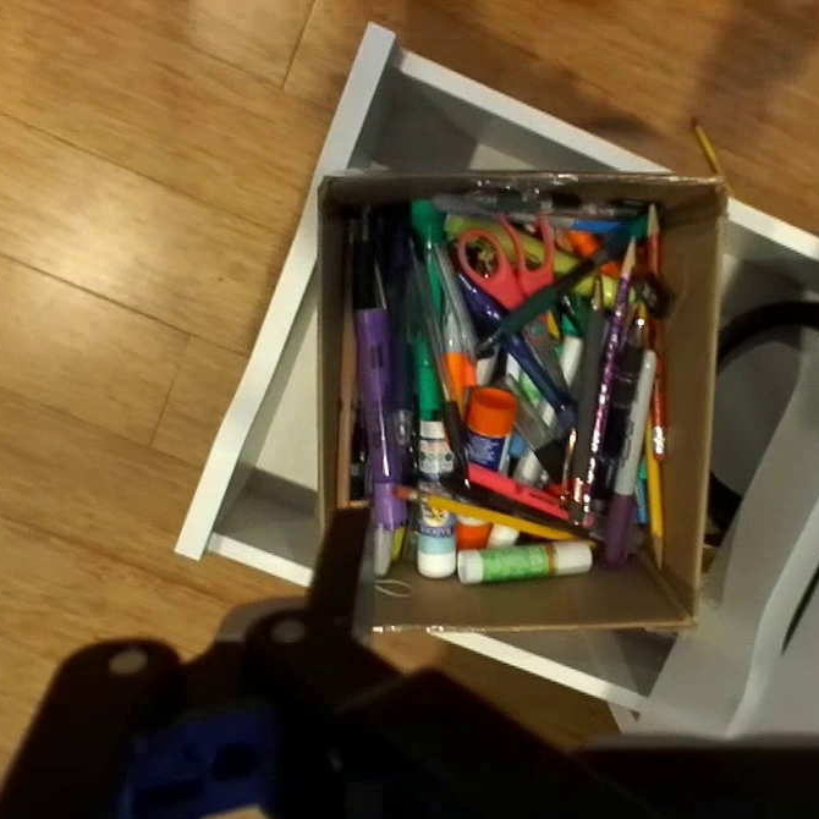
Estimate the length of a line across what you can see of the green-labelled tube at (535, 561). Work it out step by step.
Real size ~ 8.2 cm
Endpoints: (458, 568), (592, 556)
Size in the image = sqrt((592 - 458)**2 + (568 - 556)**2) = 135 px
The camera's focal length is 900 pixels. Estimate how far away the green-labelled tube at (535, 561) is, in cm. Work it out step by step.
Distance = focal length * real size / size in the image = 900 * 8.2 / 135 = 54.7 cm
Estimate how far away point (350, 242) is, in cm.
48.9
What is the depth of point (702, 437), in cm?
47.0
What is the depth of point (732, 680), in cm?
48.1
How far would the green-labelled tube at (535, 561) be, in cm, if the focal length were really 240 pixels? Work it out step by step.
Distance = focal length * real size / size in the image = 240 * 8.2 / 135 = 14.6 cm
